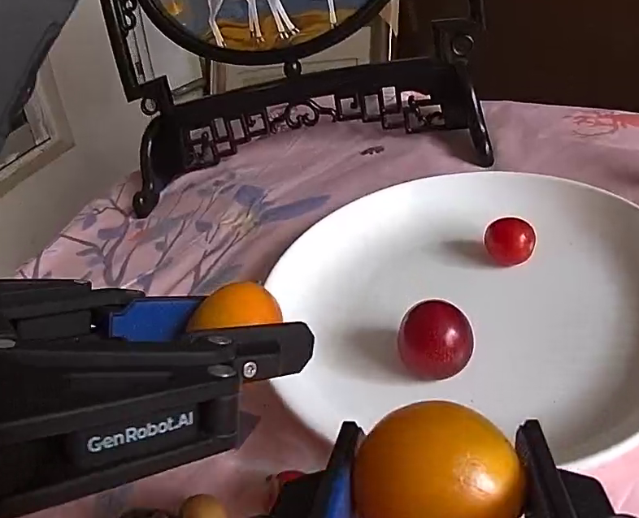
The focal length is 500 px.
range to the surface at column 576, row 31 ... 36.1 in
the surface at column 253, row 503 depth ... 8.5 in
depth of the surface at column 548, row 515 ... 2.8 in
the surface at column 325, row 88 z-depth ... 20.3 in
